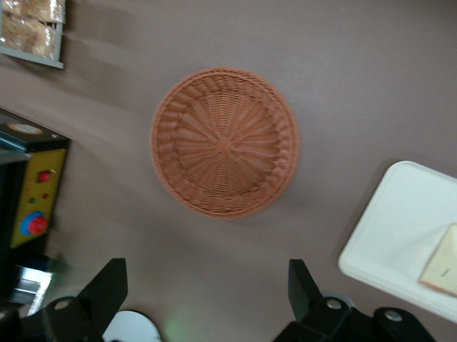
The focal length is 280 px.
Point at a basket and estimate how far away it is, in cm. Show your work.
Position in the image: (226, 142)
Edges: (219, 217), (230, 68)
Apparent size = √((230 − 219)² + (217 − 68)²) = 149 px
Actual size ≈ 28.9 cm
Distance from the camera = focal length × actual size ÷ apparent size = 280 × 28.9 ÷ 149 = 54.3 cm
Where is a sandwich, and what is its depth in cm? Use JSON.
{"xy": [442, 264], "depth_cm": 55.6}
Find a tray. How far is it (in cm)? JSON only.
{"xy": [400, 242], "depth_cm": 56.3}
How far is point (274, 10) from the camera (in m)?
0.52
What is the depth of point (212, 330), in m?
0.69
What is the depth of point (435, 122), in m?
0.51
